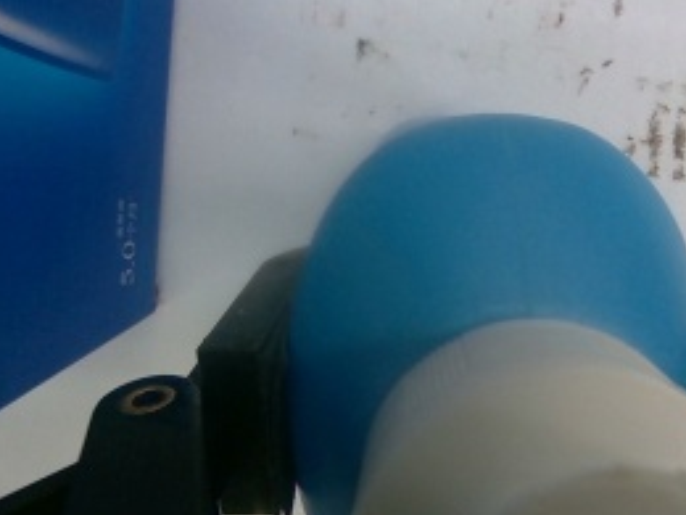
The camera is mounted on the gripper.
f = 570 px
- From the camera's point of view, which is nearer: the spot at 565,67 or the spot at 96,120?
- the spot at 96,120
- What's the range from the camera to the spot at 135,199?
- approximately 223 millimetres
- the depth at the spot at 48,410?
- approximately 272 millimetres
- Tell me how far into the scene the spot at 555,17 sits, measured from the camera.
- approximately 217 millimetres
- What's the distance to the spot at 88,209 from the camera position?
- approximately 191 millimetres
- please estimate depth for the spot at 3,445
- approximately 278 millimetres
